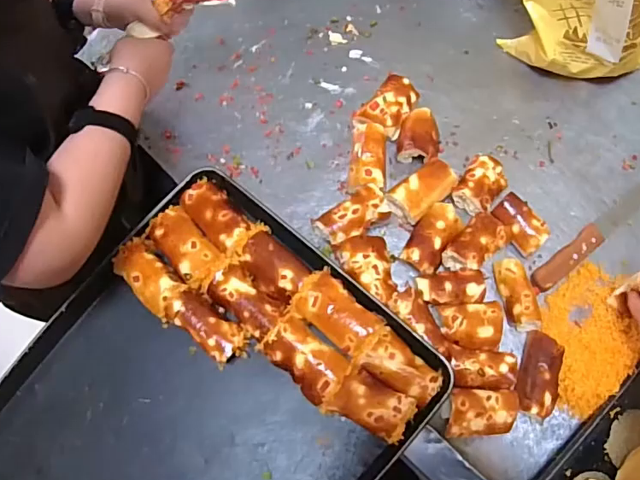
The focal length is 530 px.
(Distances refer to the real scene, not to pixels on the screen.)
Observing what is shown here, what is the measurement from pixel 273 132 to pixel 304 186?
3.69 inches

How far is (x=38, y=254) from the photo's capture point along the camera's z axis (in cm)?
41.3

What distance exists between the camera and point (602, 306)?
603 millimetres

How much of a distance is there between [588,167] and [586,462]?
407 mm

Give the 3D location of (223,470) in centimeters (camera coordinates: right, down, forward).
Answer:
(-10.7, 25.1, 53.0)

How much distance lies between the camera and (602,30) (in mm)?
634

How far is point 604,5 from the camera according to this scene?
0.591 meters

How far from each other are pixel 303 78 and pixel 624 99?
518 millimetres

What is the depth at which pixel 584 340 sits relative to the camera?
0.582 m

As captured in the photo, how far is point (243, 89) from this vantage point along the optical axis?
2.398 feet

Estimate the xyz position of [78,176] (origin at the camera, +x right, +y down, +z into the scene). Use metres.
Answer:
(-0.224, -0.063, 0.451)

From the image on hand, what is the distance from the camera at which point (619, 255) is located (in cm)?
64.0

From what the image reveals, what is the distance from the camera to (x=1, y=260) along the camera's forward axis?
15.32 inches

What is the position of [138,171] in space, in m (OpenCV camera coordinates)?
(-0.233, -0.091, 0.648)

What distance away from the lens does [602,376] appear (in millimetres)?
543
